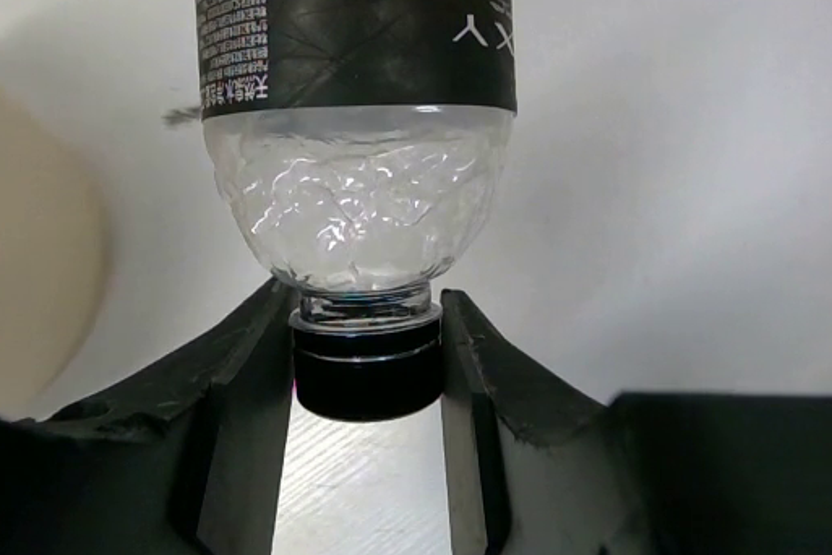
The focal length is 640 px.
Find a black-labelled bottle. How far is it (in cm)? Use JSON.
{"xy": [355, 10], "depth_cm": 10.3}
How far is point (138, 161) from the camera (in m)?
0.403
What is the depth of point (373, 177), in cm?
11.2
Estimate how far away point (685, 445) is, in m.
0.033
